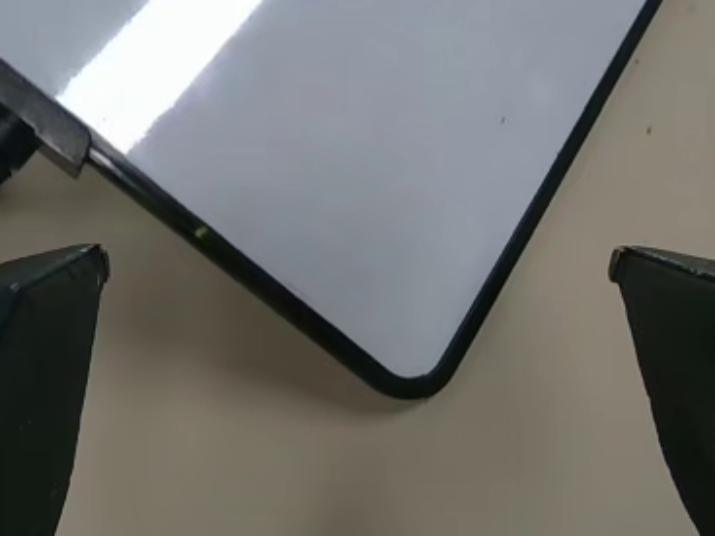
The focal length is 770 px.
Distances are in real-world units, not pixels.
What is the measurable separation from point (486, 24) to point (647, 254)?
10.3cm

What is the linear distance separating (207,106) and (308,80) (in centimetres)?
2.4

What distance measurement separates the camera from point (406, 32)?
17.6cm

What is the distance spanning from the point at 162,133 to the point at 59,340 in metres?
0.072

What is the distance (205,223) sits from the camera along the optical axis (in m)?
0.148

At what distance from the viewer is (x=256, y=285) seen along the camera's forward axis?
0.152 m

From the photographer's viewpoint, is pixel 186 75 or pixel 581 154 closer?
pixel 186 75

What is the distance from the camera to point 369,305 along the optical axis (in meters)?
0.160

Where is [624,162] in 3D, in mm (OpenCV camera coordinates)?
(72, -29, 213)

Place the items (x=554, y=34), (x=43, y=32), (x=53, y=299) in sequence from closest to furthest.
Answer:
1. (x=53, y=299)
2. (x=43, y=32)
3. (x=554, y=34)

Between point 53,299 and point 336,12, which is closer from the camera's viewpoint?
point 53,299

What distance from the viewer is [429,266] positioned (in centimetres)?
16.8

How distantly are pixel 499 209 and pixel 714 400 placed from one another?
0.321 ft

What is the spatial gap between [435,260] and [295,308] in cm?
3.4

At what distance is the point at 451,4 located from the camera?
0.182 meters

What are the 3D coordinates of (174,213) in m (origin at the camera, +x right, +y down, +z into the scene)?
(-0.035, -0.011, 0.146)

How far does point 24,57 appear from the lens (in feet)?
0.450

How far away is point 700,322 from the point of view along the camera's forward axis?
8.7 cm

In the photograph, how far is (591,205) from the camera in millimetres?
207

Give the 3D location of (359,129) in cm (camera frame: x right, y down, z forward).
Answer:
(0.0, -3.0, 16.7)

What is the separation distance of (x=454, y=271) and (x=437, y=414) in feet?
0.113

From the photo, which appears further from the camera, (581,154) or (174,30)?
(581,154)

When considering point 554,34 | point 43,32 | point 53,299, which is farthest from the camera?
point 554,34
